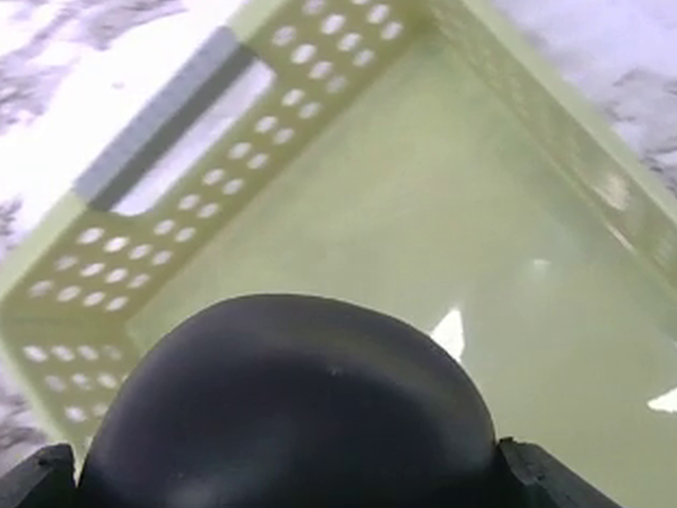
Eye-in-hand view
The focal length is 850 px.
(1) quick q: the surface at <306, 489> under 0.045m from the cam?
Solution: no
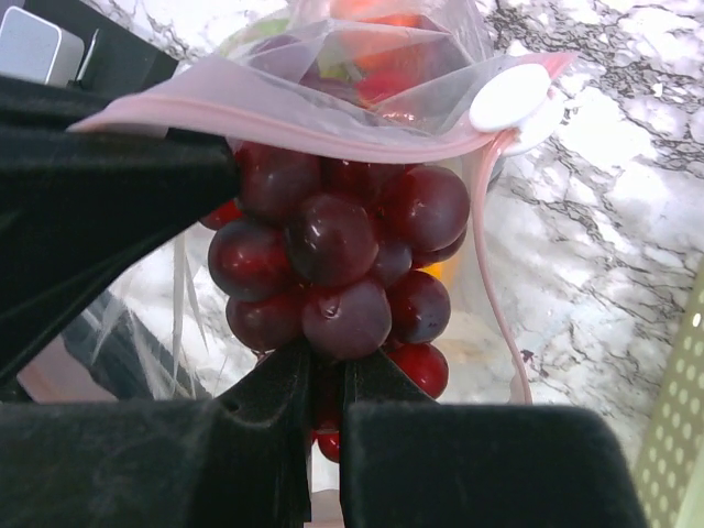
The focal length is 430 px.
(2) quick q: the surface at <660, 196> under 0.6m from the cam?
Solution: yes
